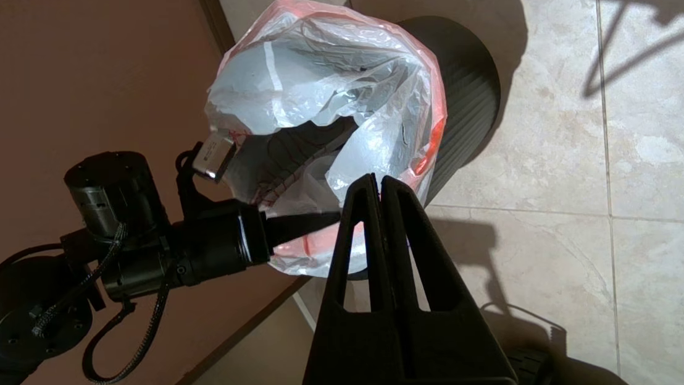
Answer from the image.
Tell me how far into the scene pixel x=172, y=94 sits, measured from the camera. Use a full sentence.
Measured from the camera, pixel x=172, y=94 is 0.719 m away.

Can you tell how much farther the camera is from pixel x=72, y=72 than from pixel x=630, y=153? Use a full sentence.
From the camera, pixel x=72, y=72 is more distant than pixel x=630, y=153 by 0.166 m.

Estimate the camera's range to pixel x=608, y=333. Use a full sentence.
From the viewpoint of this photo, pixel x=608, y=333 is 0.563 m away.

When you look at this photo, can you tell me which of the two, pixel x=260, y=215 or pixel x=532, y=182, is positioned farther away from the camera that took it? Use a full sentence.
Of pixel x=260, y=215 and pixel x=532, y=182, the more remote from the camera is pixel x=532, y=182.

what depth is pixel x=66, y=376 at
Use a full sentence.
The estimated depth of pixel x=66, y=376 from the camera is 0.609 m.

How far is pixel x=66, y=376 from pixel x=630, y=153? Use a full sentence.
The segment joining pixel x=66, y=376 and pixel x=630, y=153 has a length of 0.840 m.

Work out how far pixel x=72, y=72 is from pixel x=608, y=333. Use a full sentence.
The actual distance between pixel x=72, y=72 and pixel x=608, y=333 is close to 0.888 m.

